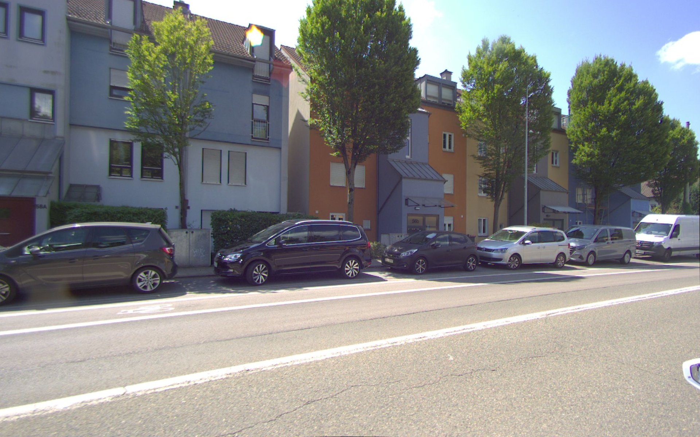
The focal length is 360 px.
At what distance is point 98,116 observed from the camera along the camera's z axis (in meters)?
14.2

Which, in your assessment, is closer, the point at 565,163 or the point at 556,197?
the point at 556,197

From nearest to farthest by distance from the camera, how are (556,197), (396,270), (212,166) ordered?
1. (396,270)
2. (212,166)
3. (556,197)

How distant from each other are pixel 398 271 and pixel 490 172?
12.9 meters

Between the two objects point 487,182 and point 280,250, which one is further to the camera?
point 487,182

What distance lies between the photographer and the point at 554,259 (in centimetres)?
1590

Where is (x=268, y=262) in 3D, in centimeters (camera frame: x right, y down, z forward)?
(-232, 109, 989)

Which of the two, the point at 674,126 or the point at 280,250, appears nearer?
the point at 280,250

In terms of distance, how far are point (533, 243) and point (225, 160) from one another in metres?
14.2

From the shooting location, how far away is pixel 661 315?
6027 mm

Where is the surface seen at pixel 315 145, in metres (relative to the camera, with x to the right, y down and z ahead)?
(-2.04, -3.93, 19.51)

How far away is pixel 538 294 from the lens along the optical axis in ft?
24.9

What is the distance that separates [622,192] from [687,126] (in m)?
8.73

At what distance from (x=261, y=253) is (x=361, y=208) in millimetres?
11619

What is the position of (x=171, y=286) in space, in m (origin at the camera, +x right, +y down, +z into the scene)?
(-4.53, 1.57, 8.95)

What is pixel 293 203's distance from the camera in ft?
69.8

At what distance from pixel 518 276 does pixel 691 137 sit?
3161 centimetres

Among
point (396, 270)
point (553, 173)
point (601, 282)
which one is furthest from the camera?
point (553, 173)

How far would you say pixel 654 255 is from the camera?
21843 millimetres

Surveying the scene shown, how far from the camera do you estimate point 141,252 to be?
8.35m

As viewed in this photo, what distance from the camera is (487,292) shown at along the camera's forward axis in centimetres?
779

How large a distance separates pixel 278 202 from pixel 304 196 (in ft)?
7.41

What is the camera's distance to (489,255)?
48.1 feet
